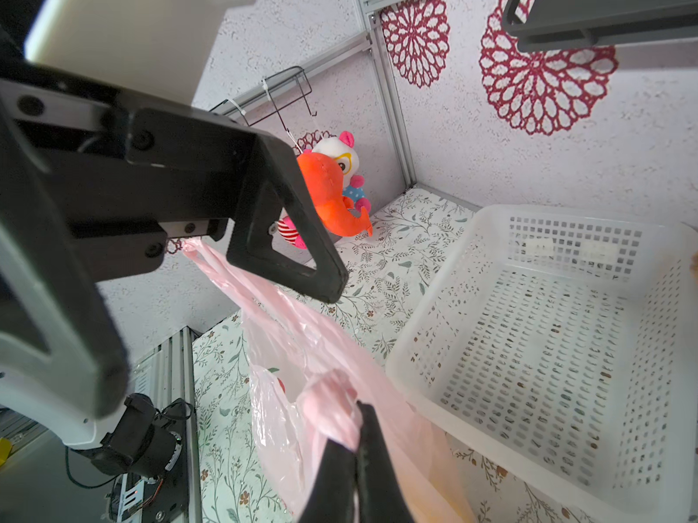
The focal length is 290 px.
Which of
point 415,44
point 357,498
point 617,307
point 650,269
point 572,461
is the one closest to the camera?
point 357,498

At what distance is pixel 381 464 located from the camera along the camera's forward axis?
7.0 cm

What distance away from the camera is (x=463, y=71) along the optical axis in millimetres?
539

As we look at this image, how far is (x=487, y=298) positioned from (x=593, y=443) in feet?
0.721

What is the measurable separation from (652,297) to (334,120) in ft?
2.185

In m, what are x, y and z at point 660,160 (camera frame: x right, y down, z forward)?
(0.407, -0.124, 0.370)

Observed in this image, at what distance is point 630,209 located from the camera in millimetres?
432

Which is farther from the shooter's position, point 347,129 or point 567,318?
point 347,129

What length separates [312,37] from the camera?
629mm

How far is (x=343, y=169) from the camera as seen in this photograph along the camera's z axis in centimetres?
67.9

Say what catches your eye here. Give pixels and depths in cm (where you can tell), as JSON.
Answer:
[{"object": "white basket", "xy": [434, 294], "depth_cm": 42.2}, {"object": "plastic bag", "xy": [302, 344]}]

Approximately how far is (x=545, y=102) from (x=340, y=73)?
44.0 cm

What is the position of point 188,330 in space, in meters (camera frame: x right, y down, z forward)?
(-0.414, 0.165, 0.770)

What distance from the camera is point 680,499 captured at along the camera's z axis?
214 mm

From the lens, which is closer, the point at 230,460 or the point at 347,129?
the point at 230,460

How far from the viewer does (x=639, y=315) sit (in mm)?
393

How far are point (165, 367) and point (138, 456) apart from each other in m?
0.273

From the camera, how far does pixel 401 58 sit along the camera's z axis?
0.655m
